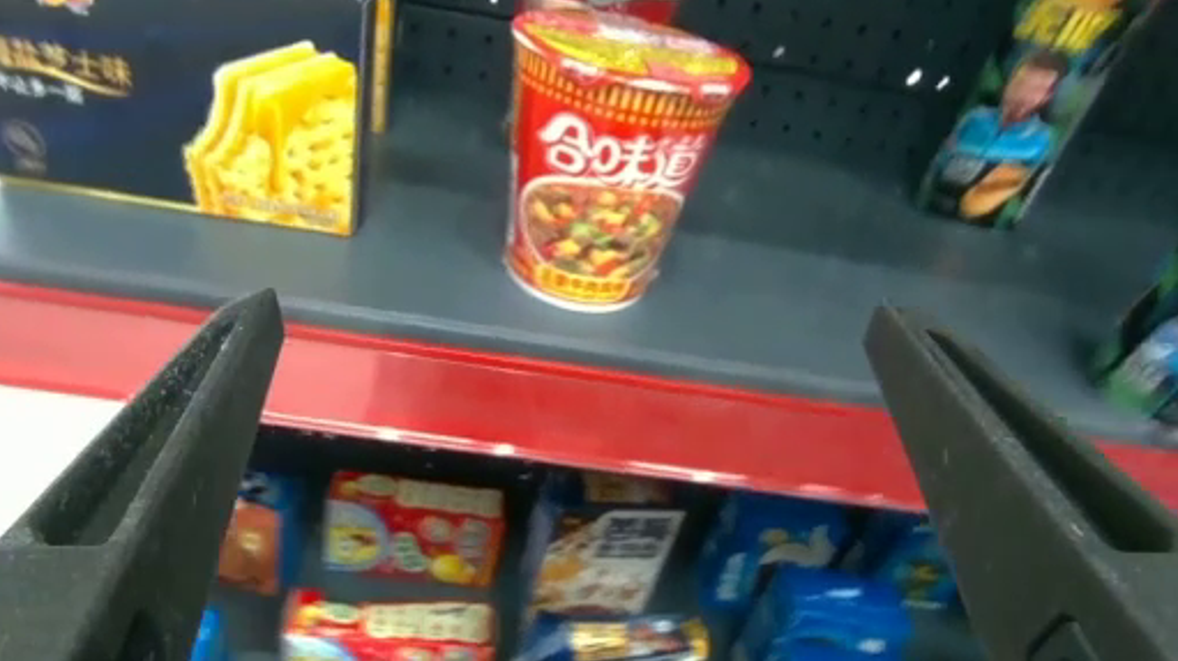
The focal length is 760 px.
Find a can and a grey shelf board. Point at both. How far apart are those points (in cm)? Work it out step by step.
Can: pixel (630, 86), depth ≈ 26.1 cm
Grey shelf board: pixel (808, 245), depth ≈ 43.0 cm
Offset across the image ≈ 12.9 cm
Depth offset = 43.0 - 26.1 = 16.9 cm
Distance = √(offset across the image² + depth offset²) = √(12.9² + 16.9²) = 21.3 cm
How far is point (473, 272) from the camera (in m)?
0.338
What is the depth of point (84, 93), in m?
0.301
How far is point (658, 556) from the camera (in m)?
0.644
